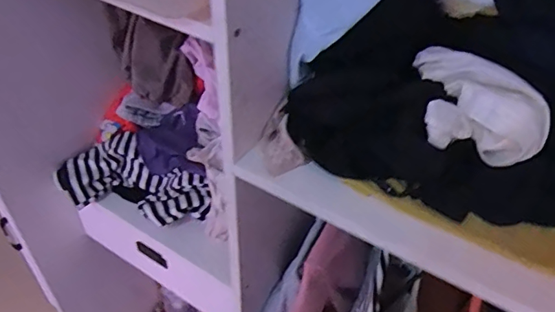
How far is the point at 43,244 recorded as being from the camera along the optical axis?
55.72 inches

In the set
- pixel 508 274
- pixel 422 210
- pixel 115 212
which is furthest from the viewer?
pixel 115 212

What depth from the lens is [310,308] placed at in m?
0.762

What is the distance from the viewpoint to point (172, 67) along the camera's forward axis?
0.792m

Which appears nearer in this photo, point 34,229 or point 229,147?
point 229,147

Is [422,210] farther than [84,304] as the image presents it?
No

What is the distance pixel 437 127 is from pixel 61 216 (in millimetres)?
1136

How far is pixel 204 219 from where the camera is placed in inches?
32.70

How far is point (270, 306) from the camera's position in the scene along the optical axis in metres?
0.867

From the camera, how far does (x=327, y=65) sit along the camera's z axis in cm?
51.6

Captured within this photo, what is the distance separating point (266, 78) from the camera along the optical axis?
1.743 feet

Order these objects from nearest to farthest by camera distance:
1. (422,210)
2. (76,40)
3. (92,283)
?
(422,210)
(76,40)
(92,283)

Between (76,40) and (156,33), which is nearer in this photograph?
(76,40)

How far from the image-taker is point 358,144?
1.680 feet

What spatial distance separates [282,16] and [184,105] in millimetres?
370

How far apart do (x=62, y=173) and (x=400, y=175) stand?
615 mm

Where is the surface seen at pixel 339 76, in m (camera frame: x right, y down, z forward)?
(0.067, -0.085, 0.515)

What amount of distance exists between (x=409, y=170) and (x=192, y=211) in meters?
0.422

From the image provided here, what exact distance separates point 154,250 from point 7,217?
71.5 centimetres

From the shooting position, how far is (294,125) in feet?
1.786

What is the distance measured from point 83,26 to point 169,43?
178 mm

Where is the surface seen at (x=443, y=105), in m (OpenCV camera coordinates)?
(0.169, -0.051, 0.487)

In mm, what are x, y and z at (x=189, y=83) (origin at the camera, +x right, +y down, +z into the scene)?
(-151, -125, 823)
